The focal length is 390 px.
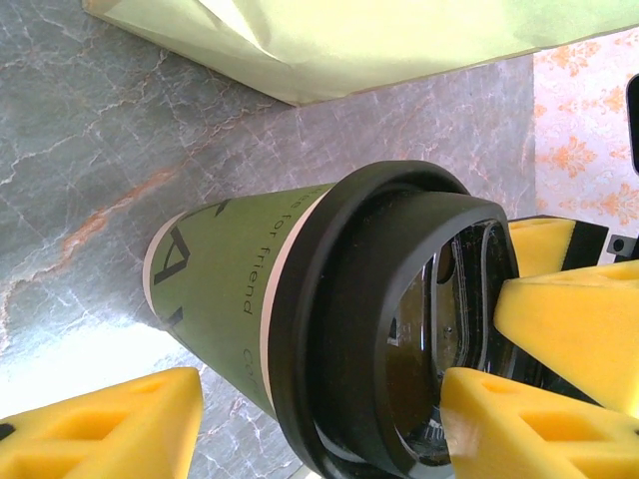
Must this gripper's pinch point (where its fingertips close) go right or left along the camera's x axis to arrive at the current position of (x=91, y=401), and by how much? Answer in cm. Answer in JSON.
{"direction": "left", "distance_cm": 4.3}

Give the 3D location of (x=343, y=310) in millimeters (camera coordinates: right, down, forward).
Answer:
(6, 14, 80)

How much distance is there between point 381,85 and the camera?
17.1cm

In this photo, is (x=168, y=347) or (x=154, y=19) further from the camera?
(x=168, y=347)

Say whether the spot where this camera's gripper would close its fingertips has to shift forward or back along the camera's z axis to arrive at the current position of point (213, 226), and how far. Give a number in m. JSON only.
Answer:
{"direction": "forward", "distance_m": 0.032}

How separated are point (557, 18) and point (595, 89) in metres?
0.538

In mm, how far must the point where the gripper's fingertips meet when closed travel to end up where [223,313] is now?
31

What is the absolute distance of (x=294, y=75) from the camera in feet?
0.524

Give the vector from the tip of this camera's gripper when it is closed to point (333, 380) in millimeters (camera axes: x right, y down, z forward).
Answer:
(3, -6, -14)

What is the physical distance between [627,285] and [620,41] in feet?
1.870

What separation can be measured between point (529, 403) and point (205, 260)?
0.088 metres

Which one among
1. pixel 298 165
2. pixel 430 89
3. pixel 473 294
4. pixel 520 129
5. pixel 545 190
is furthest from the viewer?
pixel 545 190

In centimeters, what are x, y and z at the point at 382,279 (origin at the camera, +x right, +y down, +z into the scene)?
(1.3, 0.8, 7.7)

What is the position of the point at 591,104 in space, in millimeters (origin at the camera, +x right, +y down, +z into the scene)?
(379, -186, 532)

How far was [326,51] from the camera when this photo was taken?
133 mm

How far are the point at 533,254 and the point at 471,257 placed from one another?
0.079 meters

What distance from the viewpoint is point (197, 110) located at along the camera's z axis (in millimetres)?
177

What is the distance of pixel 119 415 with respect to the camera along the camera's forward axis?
7.0 cm

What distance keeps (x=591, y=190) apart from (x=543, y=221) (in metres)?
0.494

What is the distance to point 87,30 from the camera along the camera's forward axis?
14.3 centimetres

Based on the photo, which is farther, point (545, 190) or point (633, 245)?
point (545, 190)

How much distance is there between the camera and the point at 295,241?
8.7 centimetres

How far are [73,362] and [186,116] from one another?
110 millimetres

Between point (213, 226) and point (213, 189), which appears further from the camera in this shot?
point (213, 189)

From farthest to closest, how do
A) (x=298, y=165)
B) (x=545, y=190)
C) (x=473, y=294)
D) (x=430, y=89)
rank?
(x=545, y=190) > (x=430, y=89) > (x=298, y=165) > (x=473, y=294)

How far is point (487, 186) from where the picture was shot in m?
0.430

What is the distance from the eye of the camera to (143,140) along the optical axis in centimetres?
16.0
